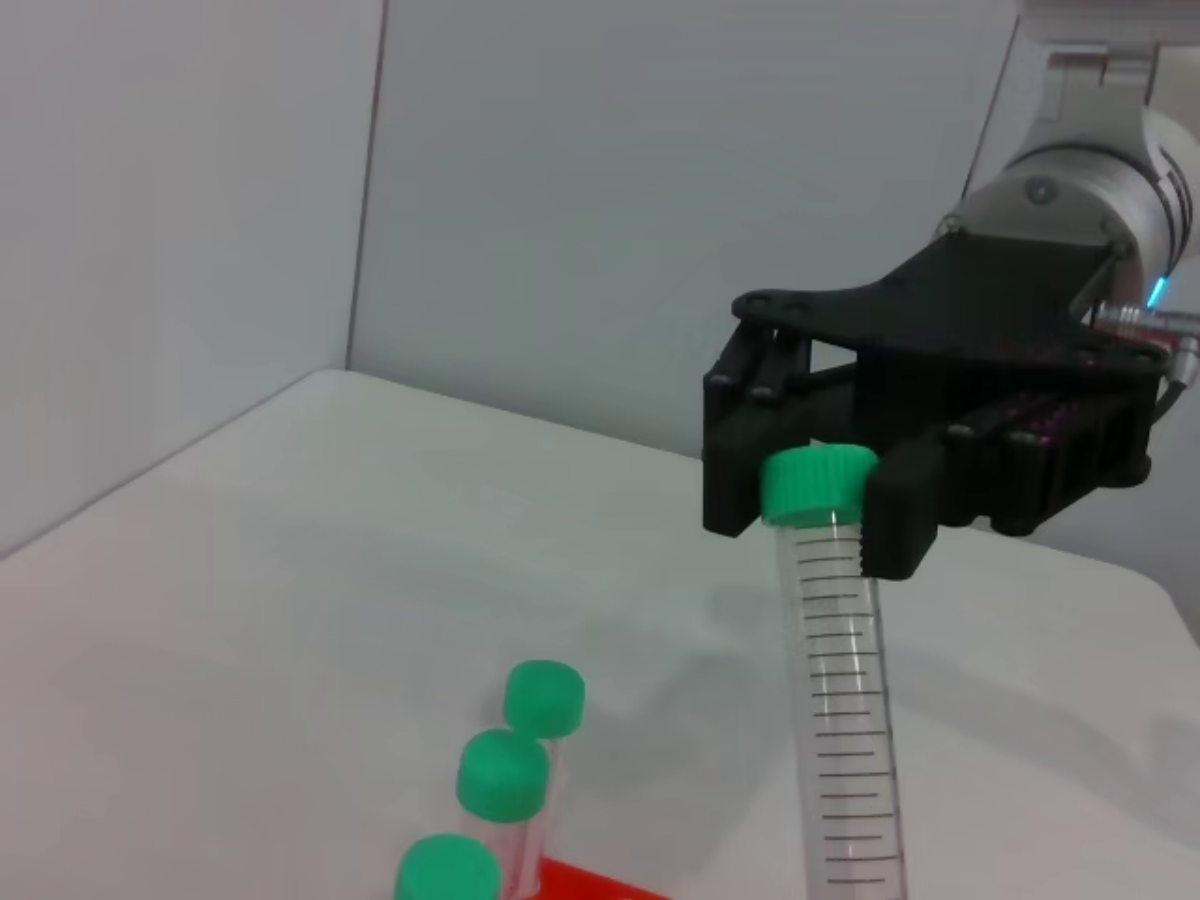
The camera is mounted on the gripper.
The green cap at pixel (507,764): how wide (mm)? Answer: 20
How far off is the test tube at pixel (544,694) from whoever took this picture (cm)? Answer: 28.9
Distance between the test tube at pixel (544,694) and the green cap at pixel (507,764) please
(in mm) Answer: 31
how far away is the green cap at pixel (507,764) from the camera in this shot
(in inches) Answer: 10.2
